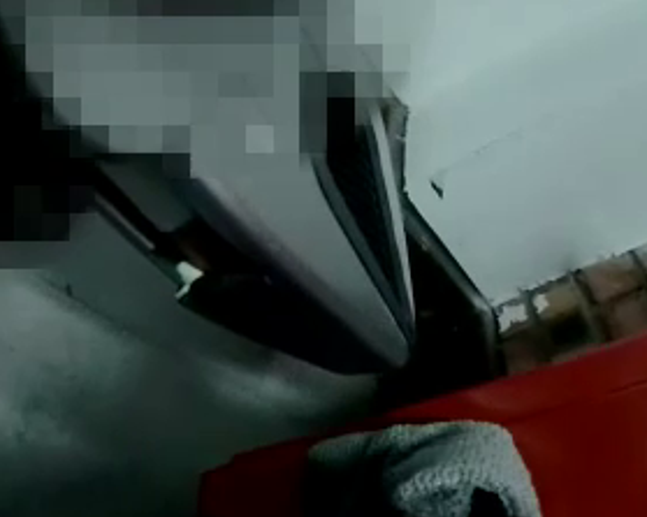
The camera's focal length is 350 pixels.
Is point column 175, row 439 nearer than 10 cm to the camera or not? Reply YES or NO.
NO
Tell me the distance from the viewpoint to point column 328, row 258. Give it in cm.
It's roughly 7.3 cm from the lens.
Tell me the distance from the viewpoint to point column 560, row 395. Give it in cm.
It's 8.6 cm away.
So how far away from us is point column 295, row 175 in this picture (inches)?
About 2.6 in.
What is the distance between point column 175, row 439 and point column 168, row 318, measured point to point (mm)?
Around 86 mm.
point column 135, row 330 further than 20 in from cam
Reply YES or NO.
NO
